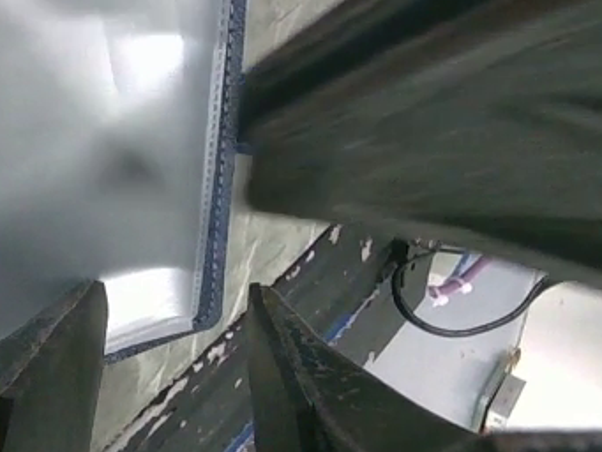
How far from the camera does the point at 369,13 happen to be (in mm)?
96

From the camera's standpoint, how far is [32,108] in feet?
0.419

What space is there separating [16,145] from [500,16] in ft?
0.299

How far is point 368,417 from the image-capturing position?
0.264ft

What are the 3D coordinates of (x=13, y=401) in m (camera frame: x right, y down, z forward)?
(-0.034, 0.021, 0.079)

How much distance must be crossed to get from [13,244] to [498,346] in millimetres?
692

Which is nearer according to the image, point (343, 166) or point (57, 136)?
point (343, 166)

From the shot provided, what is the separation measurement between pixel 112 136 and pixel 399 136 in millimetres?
74

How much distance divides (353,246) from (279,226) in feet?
0.243

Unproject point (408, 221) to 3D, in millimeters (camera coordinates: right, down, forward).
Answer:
(14, -1, 97)

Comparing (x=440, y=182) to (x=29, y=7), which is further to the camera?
(x=29, y=7)

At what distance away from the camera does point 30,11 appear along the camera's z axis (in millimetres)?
120

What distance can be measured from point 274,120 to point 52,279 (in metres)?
0.080

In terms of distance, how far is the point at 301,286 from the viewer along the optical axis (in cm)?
29.0

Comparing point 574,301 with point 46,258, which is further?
point 574,301

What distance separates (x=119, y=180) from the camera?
146mm

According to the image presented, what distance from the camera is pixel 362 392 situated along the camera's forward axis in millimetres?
89

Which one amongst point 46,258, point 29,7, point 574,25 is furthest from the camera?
point 46,258

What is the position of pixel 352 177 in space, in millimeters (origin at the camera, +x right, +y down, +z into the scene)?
(6, -6, 93)

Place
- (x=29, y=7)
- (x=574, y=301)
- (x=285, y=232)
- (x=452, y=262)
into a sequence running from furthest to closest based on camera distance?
(x=574, y=301), (x=452, y=262), (x=285, y=232), (x=29, y=7)

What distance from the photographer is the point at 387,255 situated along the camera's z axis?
14.25 inches

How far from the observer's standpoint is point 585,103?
0.086m
